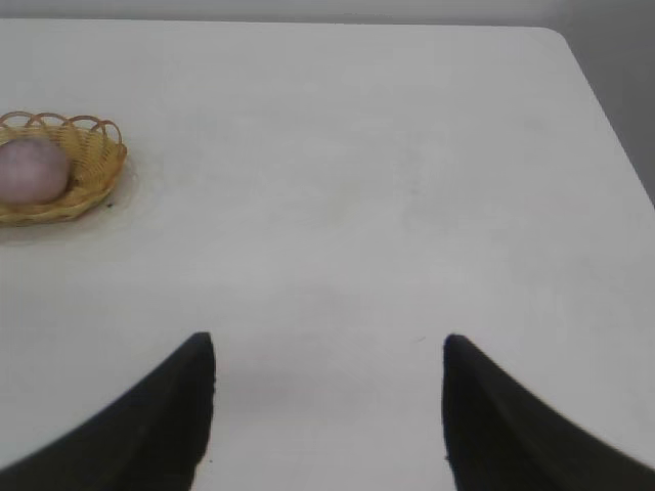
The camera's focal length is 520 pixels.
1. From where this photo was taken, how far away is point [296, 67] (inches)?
23.2 inches from the camera.
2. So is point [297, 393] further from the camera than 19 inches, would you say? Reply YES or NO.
NO.
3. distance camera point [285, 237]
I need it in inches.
Around 16.9 inches.
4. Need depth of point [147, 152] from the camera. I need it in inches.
Looks like 19.4 inches.
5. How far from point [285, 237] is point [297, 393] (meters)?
Somewhere around 0.133 meters.
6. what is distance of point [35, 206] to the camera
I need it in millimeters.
Estimated at 423 millimeters.
